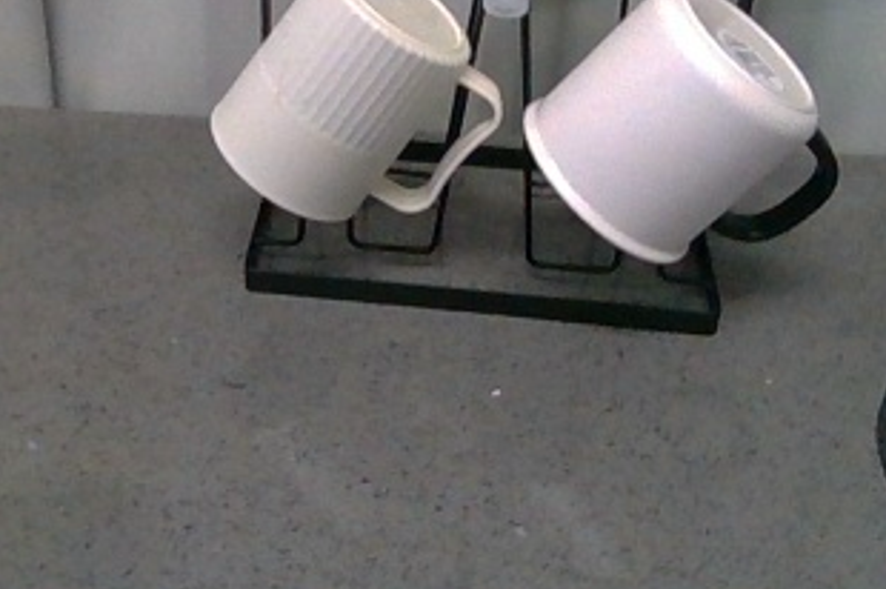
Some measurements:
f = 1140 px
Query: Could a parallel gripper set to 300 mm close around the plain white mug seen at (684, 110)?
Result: Yes.
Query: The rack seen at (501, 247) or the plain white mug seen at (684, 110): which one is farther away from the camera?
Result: Probably the rack.
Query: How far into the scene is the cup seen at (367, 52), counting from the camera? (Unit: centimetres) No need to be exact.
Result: I'd say 47 cm.
